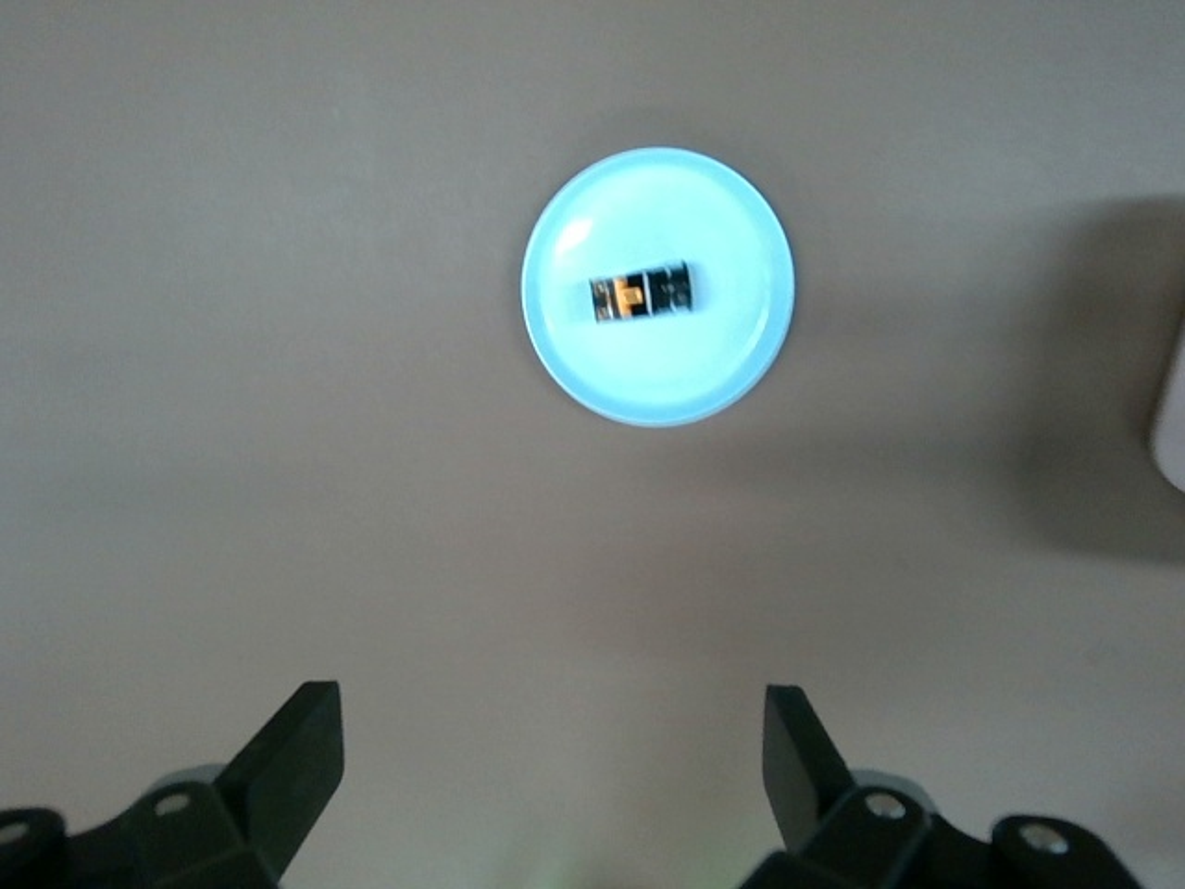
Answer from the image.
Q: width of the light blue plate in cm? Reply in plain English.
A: Close to 18.5 cm.
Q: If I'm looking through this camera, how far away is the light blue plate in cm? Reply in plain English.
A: 48.7 cm.
